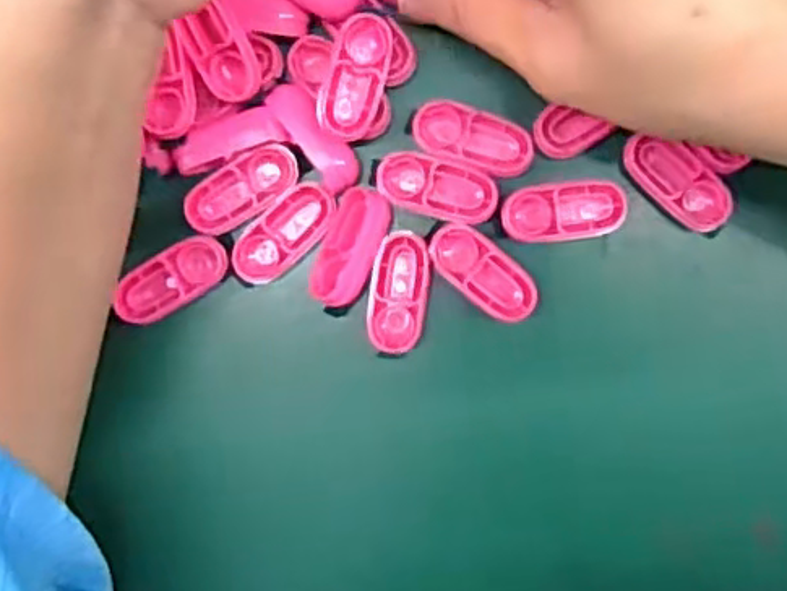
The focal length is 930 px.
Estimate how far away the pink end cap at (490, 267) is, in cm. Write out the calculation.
Edge pixels: (435, 232), (531, 314)
Real span ≈ 3.6 cm
Span in pixels = √((531 − 435)² + (314 − 232)²) = 126 px
Distance = focal length × real span ÷ span in pixels = 930 × 3.6 ÷ 126 = 26.6 cm
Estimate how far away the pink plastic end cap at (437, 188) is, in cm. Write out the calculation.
Edge pixels: (375, 171), (498, 204)
Real span ≈ 3.6 cm
Span in pixels = √((498 − 375)² + (204 − 171)²) = 127 px
Distance = focal length × real span ÷ span in pixels = 930 × 3.6 ÷ 127 = 26.4 cm
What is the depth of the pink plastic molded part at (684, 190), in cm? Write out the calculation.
Edge pixels: (629, 138), (725, 223)
Real span ≈ 3.6 cm
Span in pixels = √((725 − 629)² + (223 − 138)²) = 128 px
Distance = focal length × real span ÷ span in pixels = 930 × 3.6 ÷ 128 = 26.2 cm
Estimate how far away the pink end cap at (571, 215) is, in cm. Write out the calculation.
Edge pixels: (500, 217), (627, 205)
Real span ≈ 3.6 cm
Span in pixels = √((627 − 500)² + (217 − 205)²) = 128 px
Distance = focal length × real span ÷ span in pixels = 930 × 3.6 ÷ 128 = 26.2 cm
